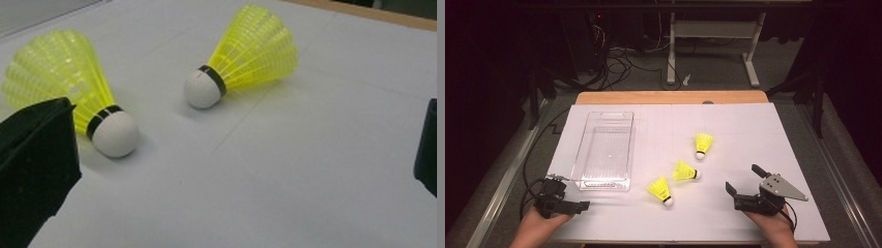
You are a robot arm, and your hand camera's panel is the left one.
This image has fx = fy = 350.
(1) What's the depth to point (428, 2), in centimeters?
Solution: 136.9 centimeters
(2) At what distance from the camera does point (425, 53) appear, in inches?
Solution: 13.0 inches
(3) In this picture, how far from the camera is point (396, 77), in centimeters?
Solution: 29.2 centimeters
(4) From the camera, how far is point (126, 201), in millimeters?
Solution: 183 millimeters
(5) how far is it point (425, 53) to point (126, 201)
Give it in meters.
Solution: 0.309 meters
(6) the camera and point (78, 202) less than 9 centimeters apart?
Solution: No
